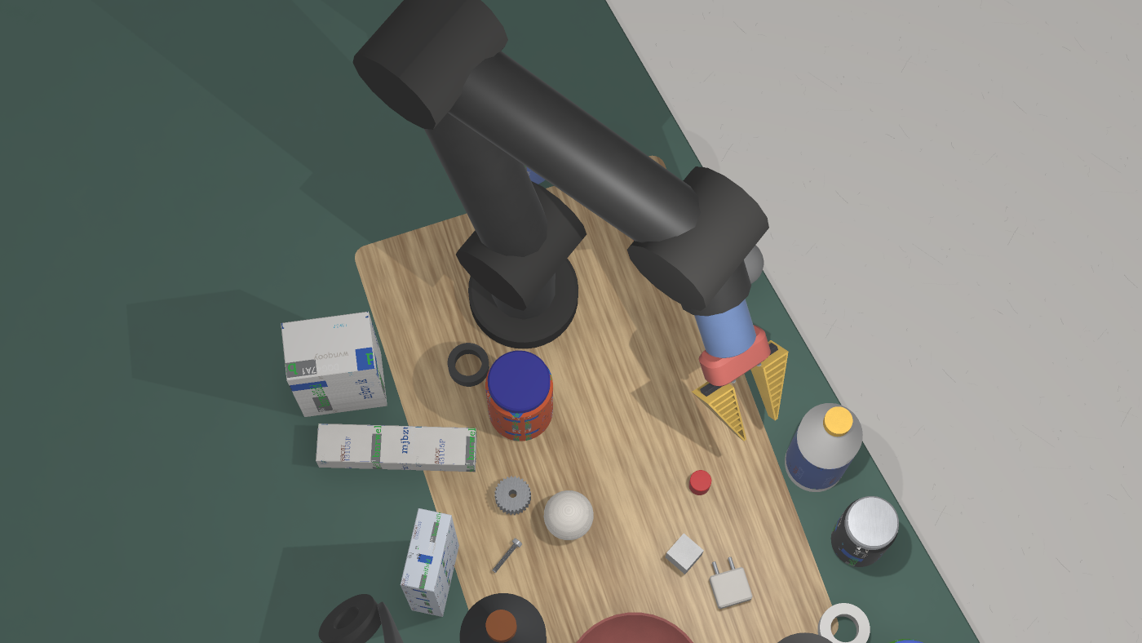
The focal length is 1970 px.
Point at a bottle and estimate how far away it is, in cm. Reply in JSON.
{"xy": [823, 447], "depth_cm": 213.0}
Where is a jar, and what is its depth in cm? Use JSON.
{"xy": [865, 531], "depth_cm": 215.4}
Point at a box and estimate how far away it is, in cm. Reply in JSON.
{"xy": [334, 364], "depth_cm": 215.0}
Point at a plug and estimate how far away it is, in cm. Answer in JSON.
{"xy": [730, 586], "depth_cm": 223.2}
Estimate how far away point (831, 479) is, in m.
2.221
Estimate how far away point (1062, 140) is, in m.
3.155
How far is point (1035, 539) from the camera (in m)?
2.965
